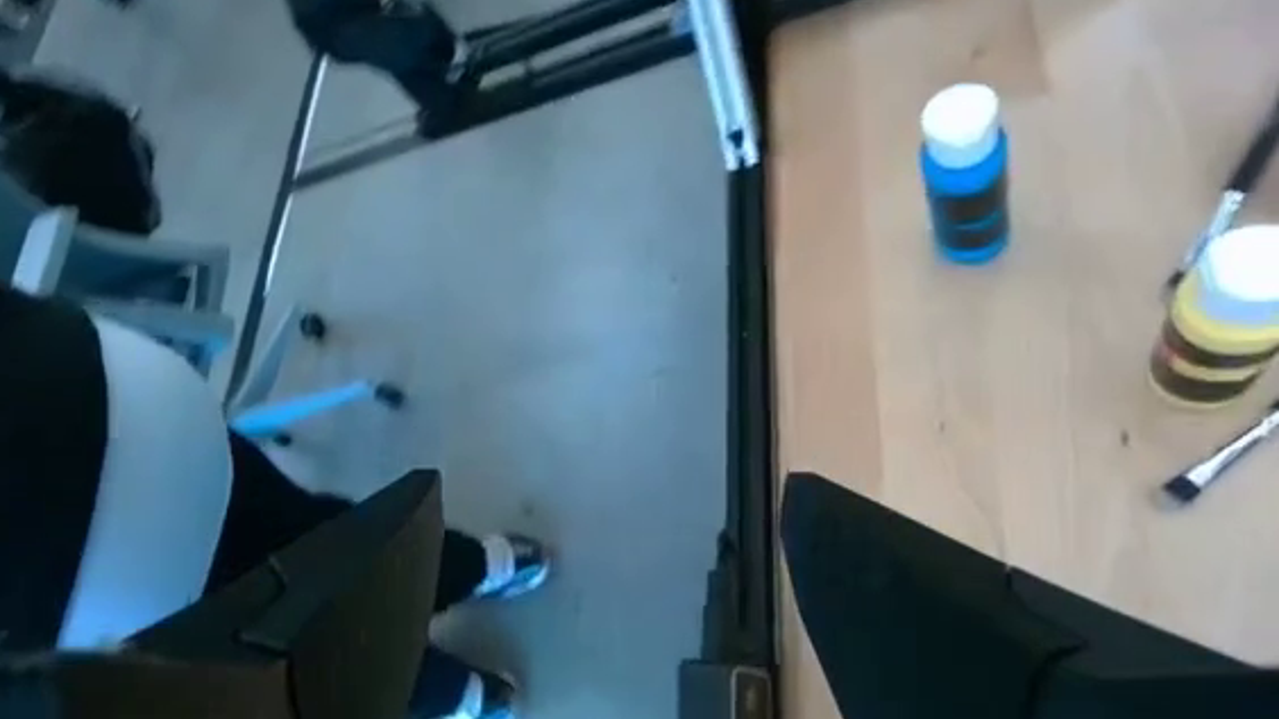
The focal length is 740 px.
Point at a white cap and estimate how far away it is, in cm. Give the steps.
Location: (964, 110)
Edge pixels: (960, 85), (960, 166)
Size in the image = 166 - 85 = 81 px
Physical size ≈ 3.2 cm
Depth = focal length · physical size / size in the image = 740 · 3.2 / 81 = 29.2 cm
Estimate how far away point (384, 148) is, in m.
2.120
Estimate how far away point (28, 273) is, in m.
1.080
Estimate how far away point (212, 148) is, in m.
2.661
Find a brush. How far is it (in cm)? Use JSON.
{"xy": [1184, 486], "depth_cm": 29.2}
